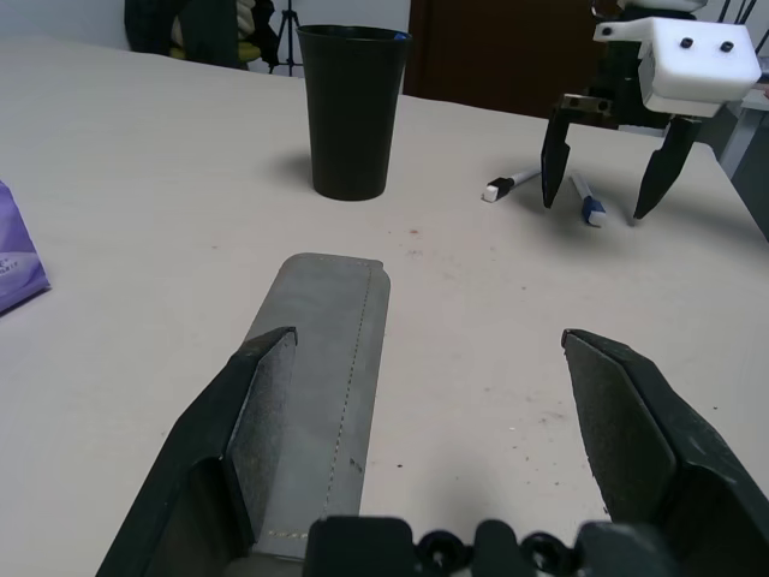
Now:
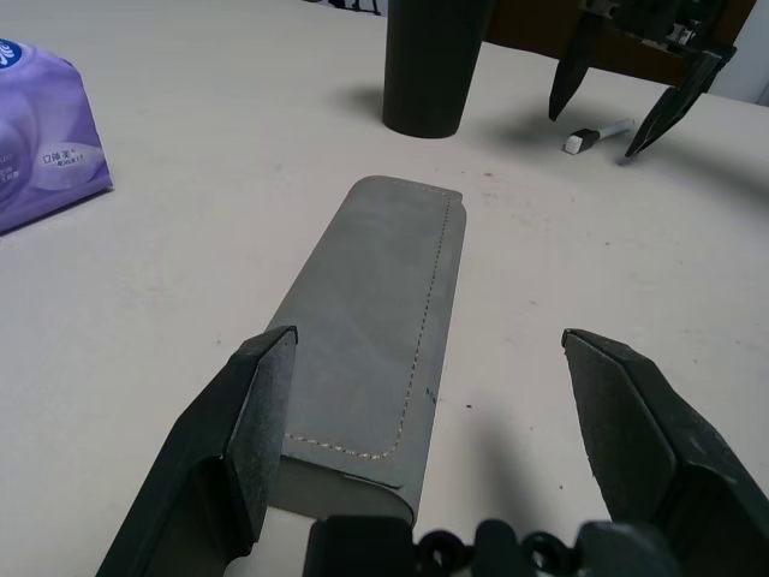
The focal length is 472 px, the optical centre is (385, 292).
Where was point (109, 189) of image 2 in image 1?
[47, 288]
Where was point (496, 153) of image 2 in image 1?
[421, 209]
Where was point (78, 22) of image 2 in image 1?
[8, 111]
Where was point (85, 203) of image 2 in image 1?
[23, 306]
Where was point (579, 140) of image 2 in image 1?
[495, 189]
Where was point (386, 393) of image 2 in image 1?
[312, 472]
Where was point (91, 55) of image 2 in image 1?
[23, 147]
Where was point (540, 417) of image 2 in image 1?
[463, 469]
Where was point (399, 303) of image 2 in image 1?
[324, 381]
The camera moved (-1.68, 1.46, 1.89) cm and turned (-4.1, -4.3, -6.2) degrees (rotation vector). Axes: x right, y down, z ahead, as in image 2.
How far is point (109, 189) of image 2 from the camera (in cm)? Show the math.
Match in image 1: (47, 288)
Lens distortion: small
Without the rotation = (47, 288) rotated by (4.1, 4.3, 6.2) degrees = (100, 222)
Shift in y = 222 − 189 = 33 px
Pixels from centre = 222 − 292 = -70 px
Depth = (focal length × move down − pixels from centre × move ahead) ÷ shift = (472 × 1.46 − (-70) × 1.89) ÷ 33 = (689.12 − (-132.3)) ÷ 33 = 821.42 ÷ 33 = 24.9 cm
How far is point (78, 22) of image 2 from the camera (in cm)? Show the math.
Match in image 1: (8, 111)
Lens distortion: too large to triangulate
Estimated depth ≈ 48.8 cm
